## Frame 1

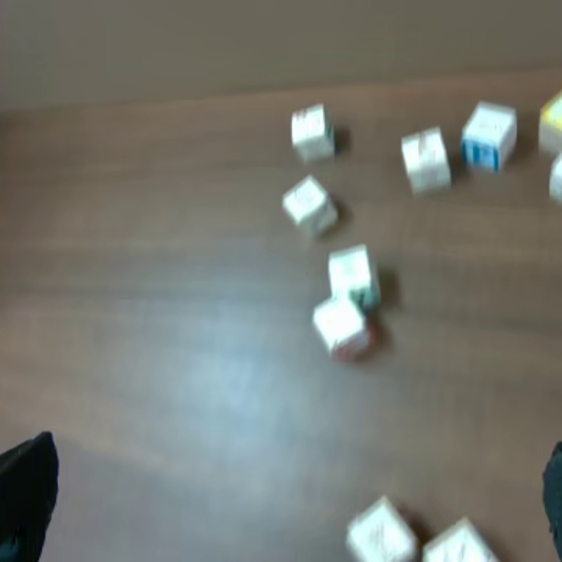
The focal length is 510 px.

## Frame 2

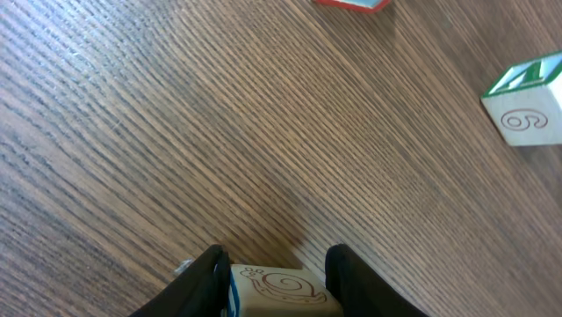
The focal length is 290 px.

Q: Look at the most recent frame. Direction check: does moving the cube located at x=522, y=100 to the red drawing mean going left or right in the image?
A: Left
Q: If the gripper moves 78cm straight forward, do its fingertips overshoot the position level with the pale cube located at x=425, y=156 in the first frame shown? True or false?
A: True
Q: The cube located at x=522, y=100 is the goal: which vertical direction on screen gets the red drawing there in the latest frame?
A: Up
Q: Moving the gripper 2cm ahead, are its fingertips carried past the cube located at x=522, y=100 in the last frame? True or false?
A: False
